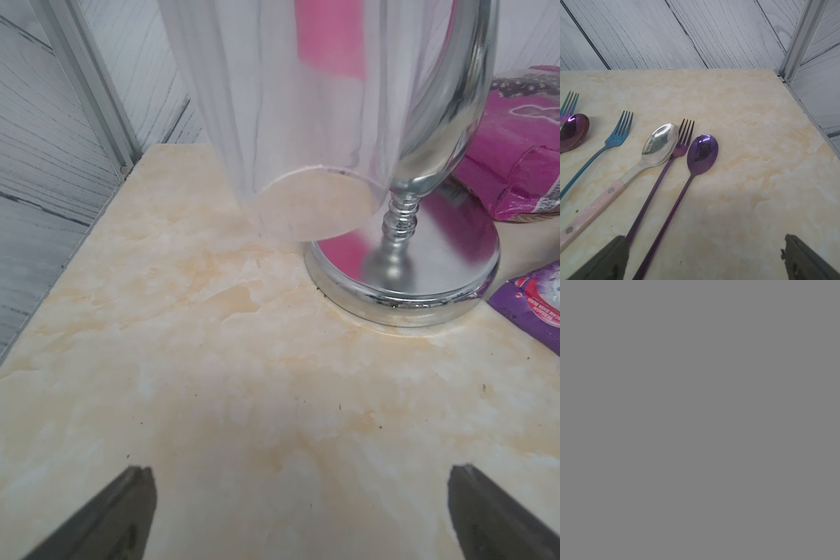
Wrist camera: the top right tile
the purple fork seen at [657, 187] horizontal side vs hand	left
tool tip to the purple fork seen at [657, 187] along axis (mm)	79
